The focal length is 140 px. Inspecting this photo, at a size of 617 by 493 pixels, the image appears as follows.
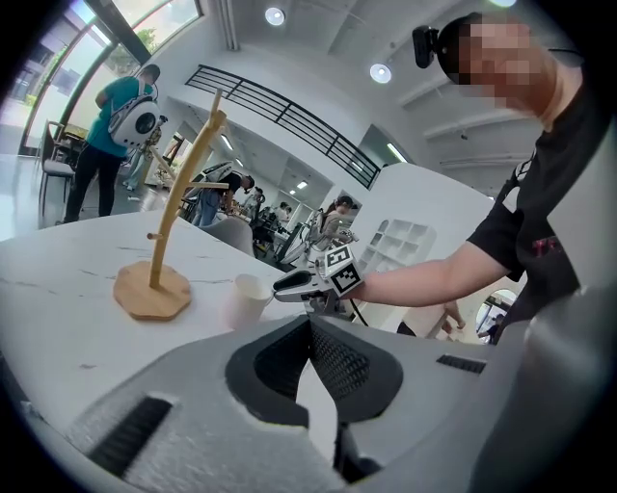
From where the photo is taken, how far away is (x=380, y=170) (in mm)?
3594

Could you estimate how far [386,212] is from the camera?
9.013 ft

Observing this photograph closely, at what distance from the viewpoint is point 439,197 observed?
5.979ft

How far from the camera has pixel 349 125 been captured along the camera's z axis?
10.428 ft

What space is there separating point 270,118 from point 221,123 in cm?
396.0

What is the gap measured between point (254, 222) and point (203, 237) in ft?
7.877

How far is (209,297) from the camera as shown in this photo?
289 mm

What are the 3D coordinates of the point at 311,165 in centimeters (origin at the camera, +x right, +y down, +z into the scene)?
(7.7, -192.4, 330.2)

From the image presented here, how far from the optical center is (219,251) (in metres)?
0.504

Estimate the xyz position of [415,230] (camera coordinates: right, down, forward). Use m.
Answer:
(1.561, -0.191, 1.839)

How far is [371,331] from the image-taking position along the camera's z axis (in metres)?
0.078

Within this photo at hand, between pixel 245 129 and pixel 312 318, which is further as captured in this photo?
pixel 245 129

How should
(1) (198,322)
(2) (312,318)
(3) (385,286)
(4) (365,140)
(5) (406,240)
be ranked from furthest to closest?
(4) (365,140)
(5) (406,240)
(3) (385,286)
(1) (198,322)
(2) (312,318)

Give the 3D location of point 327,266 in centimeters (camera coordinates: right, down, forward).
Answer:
(3.9, 4.8, 30.2)

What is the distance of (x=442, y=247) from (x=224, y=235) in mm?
2492

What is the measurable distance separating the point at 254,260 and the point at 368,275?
1.588 feet

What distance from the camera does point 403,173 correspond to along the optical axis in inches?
108.36

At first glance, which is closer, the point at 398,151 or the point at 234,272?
the point at 234,272

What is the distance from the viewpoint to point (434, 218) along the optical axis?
179.8 centimetres

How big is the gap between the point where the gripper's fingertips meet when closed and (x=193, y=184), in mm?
251

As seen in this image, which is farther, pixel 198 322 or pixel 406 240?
pixel 406 240

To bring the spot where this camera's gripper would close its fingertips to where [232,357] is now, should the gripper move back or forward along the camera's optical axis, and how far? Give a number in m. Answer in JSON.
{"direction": "back", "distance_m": 0.059}

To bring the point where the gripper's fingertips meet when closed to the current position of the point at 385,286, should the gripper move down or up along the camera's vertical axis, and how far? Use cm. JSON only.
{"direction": "down", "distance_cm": 4.4}

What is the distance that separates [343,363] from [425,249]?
2.272m

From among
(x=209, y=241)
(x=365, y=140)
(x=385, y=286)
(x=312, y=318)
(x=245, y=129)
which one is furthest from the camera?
(x=365, y=140)

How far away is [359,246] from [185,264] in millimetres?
3010

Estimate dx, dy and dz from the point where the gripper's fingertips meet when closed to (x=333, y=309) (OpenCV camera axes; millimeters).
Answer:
(47, 97, 202)
